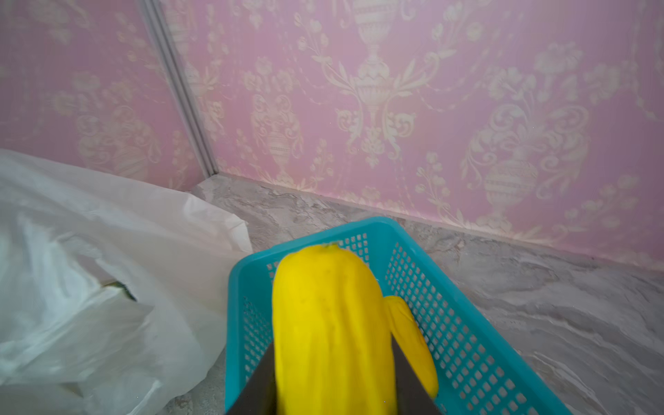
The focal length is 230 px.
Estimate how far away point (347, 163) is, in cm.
61.2
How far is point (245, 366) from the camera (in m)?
0.244
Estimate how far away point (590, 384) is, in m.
0.288
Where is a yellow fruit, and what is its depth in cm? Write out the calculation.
Location: (330, 326)
Opposite edges: (274, 334), (389, 328)
Apparent size = sqrt((389 - 274)^2 + (334 - 328)^2) = 115 px
Physical size ≈ 4.0 cm
Depth = focal length * physical size / apparent size = 230 * 4.0 / 115 = 8.0 cm
